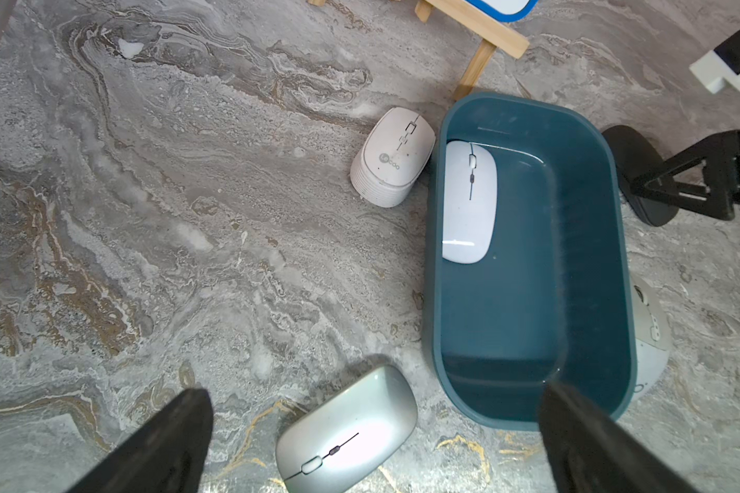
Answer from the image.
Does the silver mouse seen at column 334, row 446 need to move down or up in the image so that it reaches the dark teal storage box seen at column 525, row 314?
up
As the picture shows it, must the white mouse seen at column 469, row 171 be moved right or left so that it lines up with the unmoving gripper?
left
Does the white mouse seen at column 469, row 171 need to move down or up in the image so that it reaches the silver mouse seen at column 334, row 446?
down
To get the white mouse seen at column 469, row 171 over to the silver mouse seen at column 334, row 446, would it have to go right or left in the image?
left
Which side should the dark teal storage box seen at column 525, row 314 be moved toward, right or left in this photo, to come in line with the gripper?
left
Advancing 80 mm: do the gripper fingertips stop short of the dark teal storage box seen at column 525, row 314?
Yes
